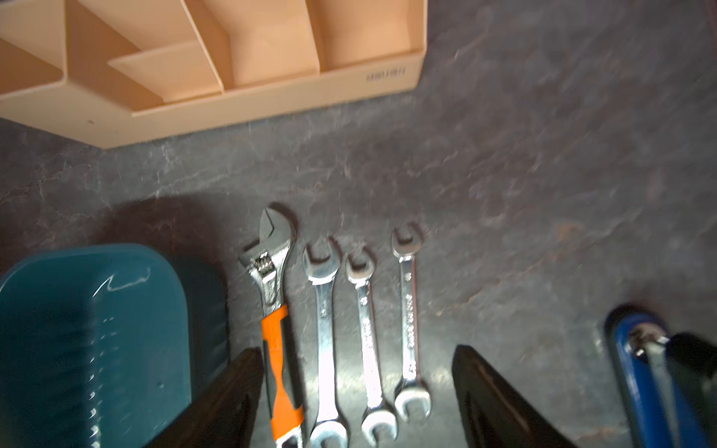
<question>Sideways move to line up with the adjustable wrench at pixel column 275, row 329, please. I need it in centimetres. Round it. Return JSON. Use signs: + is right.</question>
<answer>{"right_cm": -7}</answer>
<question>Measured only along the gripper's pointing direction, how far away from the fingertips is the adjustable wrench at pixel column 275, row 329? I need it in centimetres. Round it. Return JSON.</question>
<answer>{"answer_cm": 9}</answer>
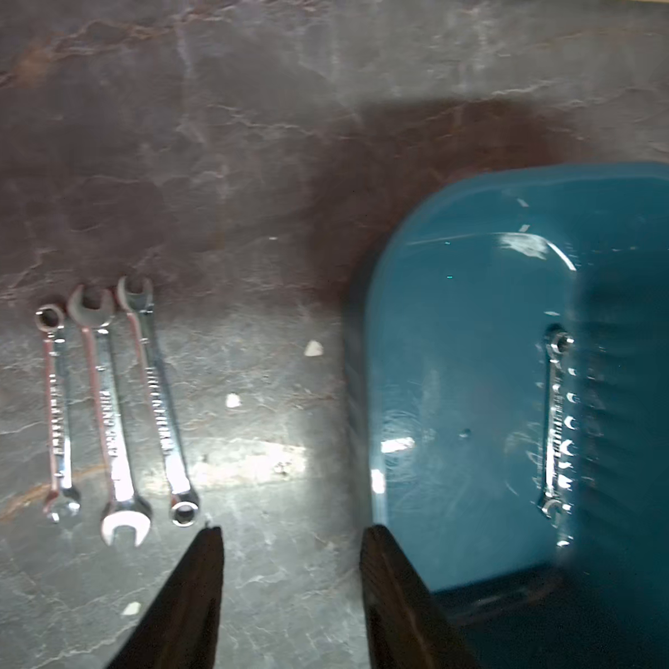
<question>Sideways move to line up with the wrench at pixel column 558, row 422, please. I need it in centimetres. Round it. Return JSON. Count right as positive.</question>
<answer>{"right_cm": 16}</answer>
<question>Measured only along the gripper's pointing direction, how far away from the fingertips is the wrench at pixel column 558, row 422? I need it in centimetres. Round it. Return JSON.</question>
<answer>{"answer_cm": 12}</answer>
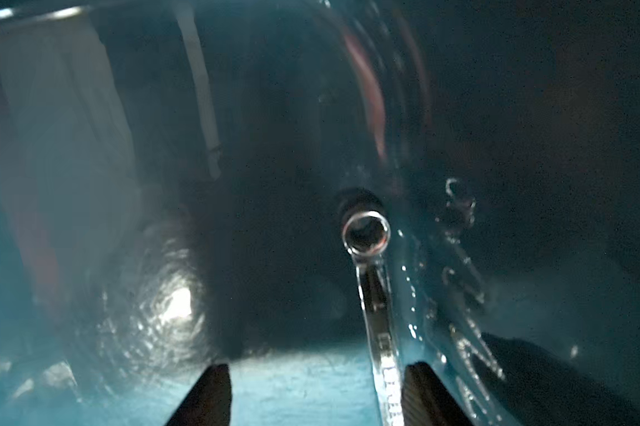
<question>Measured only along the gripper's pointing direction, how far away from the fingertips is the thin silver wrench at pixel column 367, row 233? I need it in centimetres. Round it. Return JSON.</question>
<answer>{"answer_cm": 2}</answer>
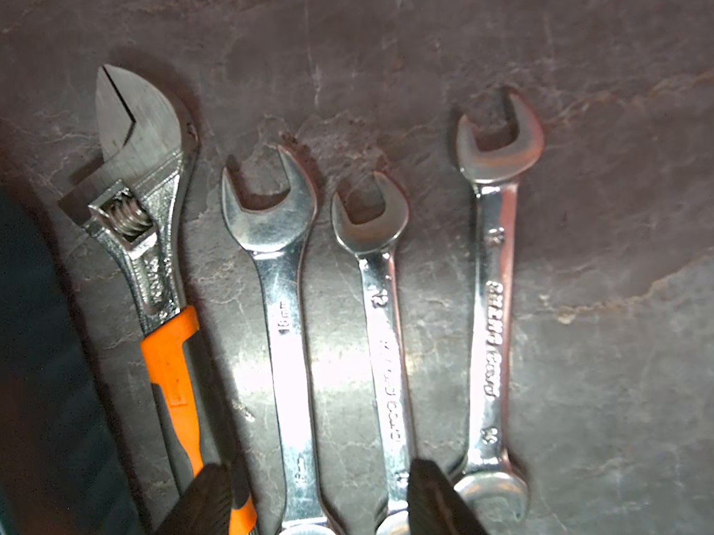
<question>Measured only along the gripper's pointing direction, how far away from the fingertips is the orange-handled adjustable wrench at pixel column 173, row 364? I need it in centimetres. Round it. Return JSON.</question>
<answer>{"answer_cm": 6}</answer>
